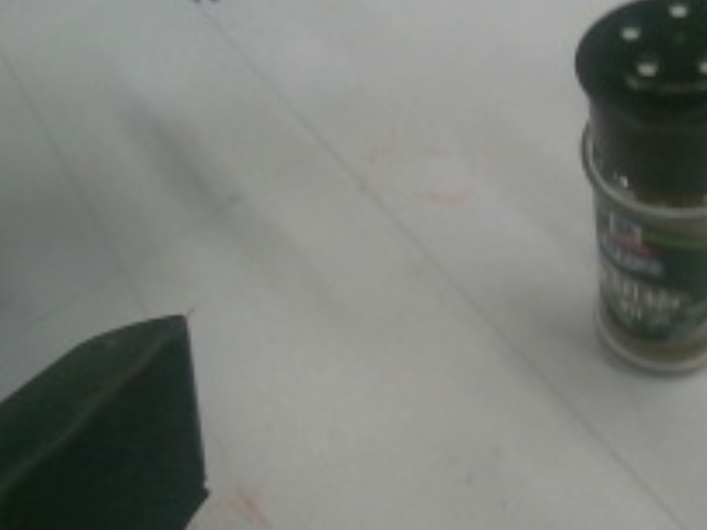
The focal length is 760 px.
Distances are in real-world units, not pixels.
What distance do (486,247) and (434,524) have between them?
0.318 ft

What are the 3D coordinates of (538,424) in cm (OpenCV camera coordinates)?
(5.5, 4.7, 21.4)

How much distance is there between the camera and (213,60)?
368 millimetres

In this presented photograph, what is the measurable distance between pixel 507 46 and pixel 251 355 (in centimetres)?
16.9

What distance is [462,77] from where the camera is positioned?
315mm

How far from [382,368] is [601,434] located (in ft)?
0.24

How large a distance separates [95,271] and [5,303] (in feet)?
0.12

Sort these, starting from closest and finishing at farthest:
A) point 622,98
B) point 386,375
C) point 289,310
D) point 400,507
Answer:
point 622,98 → point 400,507 → point 386,375 → point 289,310

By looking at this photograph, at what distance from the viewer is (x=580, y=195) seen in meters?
0.26

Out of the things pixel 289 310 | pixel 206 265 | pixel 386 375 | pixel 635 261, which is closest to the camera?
pixel 635 261

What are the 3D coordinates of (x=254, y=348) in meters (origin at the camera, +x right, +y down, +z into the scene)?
(-0.032, 0.028, 0.261)

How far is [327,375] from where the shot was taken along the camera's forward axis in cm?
24.7

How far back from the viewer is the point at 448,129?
0.30 meters

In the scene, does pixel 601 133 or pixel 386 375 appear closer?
pixel 601 133

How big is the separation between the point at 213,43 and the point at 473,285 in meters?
0.20

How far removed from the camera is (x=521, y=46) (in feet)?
1.04

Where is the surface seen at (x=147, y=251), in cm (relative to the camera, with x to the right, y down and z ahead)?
(-7.6, -0.5, 30.4)

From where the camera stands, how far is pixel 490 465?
211 mm

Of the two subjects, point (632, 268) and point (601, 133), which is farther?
point (632, 268)

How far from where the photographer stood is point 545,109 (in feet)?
0.95

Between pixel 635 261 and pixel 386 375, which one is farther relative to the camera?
pixel 386 375

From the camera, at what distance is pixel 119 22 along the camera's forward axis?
15.99 inches
